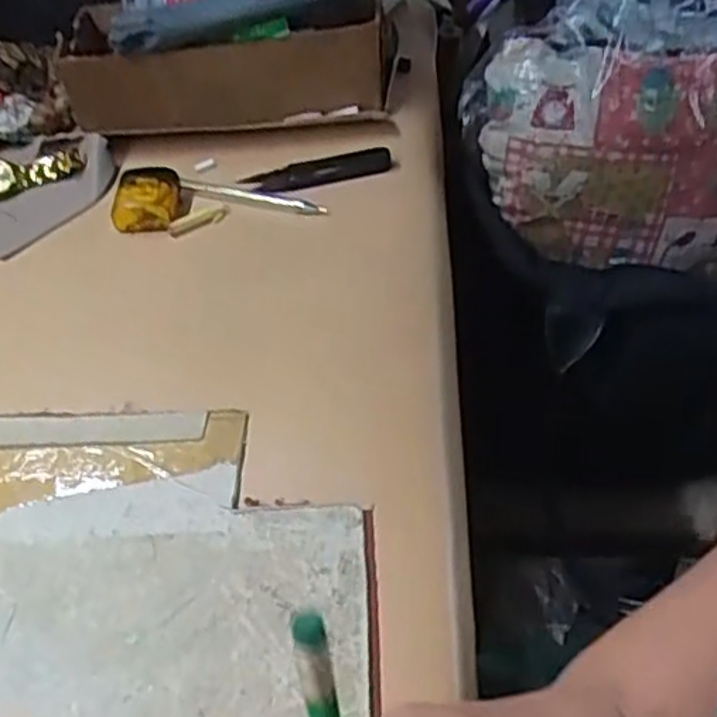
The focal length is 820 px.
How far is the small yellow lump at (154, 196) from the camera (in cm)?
51.7
